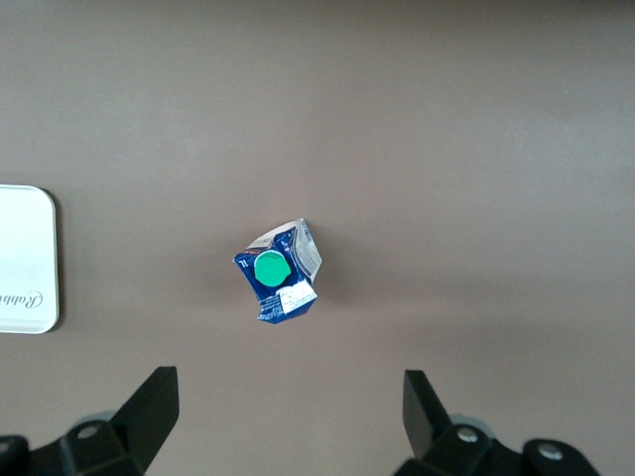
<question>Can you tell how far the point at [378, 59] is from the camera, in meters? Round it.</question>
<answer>Depth: 0.53 meters.</answer>
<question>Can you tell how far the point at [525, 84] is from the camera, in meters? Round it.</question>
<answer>Depth: 0.53 meters.</answer>
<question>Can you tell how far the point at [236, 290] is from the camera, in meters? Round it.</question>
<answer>Depth: 0.57 meters.</answer>
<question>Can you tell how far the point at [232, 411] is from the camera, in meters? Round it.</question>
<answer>Depth: 0.60 meters.</answer>
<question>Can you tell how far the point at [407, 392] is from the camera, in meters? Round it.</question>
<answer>Depth: 0.14 meters.</answer>
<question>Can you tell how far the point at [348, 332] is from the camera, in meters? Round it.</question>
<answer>Depth: 0.58 meters.</answer>
